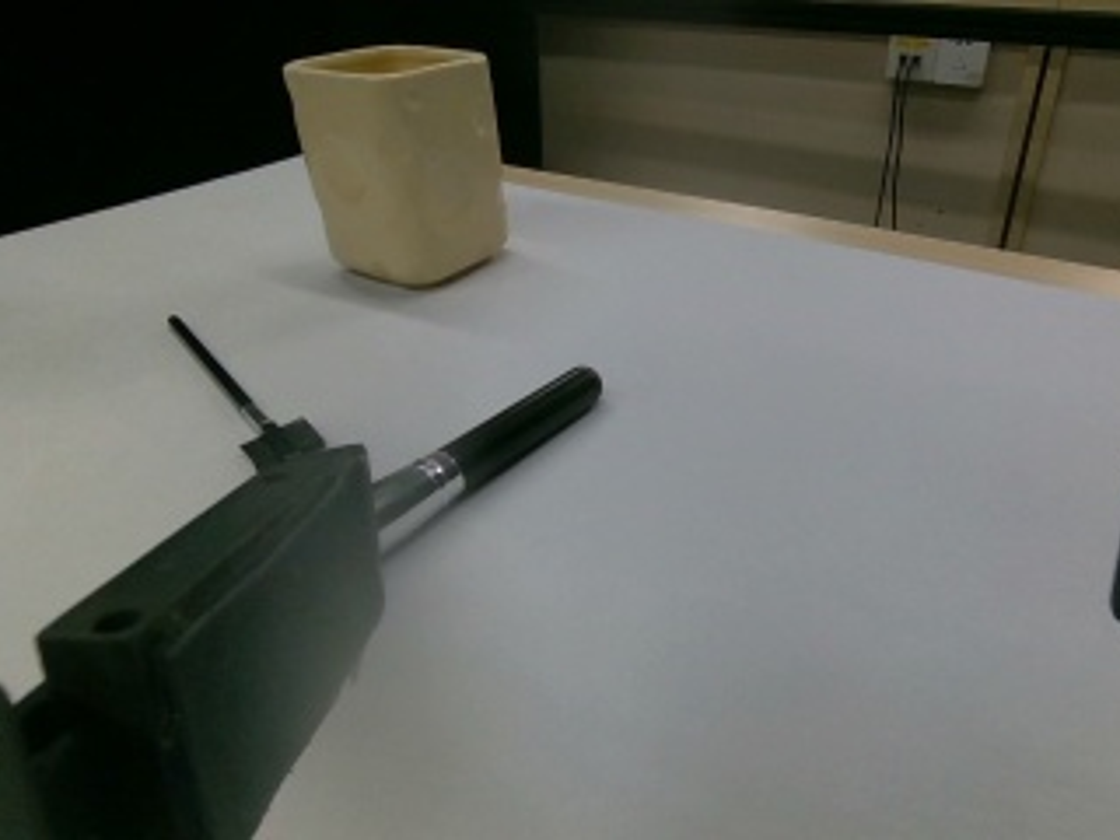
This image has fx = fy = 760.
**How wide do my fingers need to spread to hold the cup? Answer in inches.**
3.8 inches or so.

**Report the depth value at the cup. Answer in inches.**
Its depth is about 13.9 inches.

